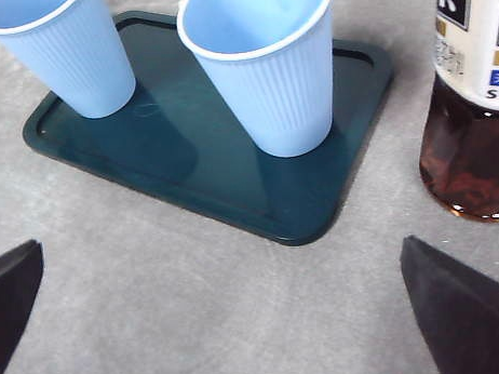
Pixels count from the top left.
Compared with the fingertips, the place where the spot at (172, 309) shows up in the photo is lower.
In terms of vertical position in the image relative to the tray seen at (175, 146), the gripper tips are further down.
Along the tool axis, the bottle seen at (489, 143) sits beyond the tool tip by 8.9 centimetres.
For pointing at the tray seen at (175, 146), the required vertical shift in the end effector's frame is down.
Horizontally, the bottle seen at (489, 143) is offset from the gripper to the right.
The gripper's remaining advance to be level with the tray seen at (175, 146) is 21.8 centimetres.
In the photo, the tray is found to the left of the gripper.
